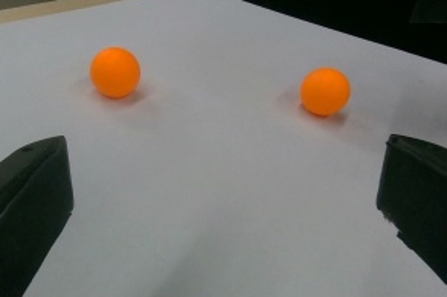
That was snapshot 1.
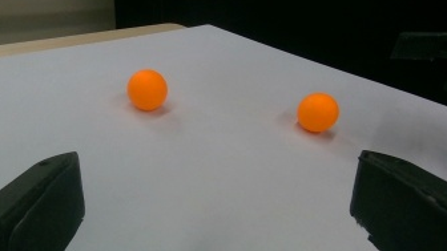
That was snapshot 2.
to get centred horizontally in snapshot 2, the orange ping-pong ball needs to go left.
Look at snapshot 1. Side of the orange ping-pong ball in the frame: left.
